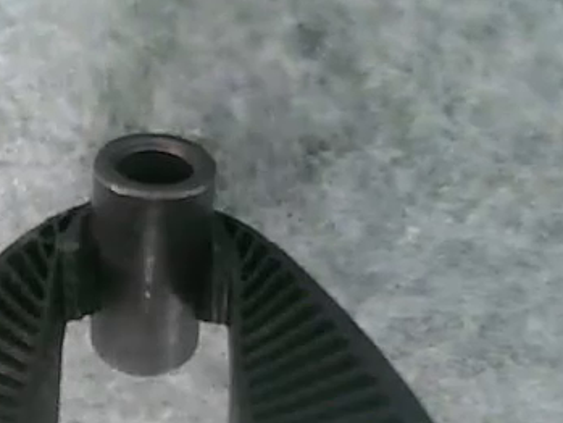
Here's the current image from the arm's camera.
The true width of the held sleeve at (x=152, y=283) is 1.8 cm.
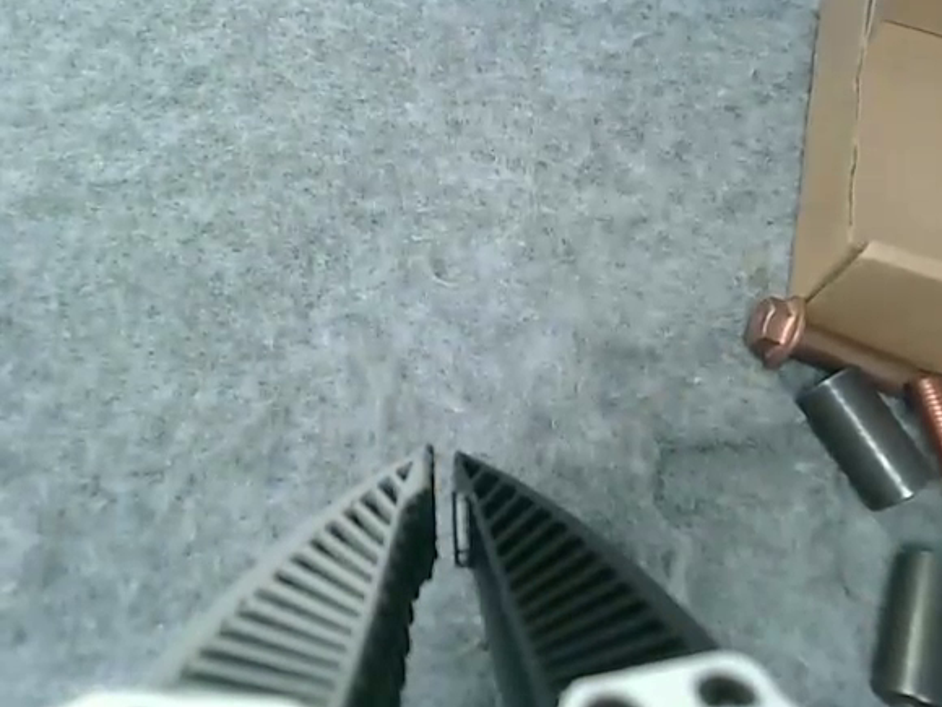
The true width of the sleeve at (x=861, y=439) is 1.9 cm.
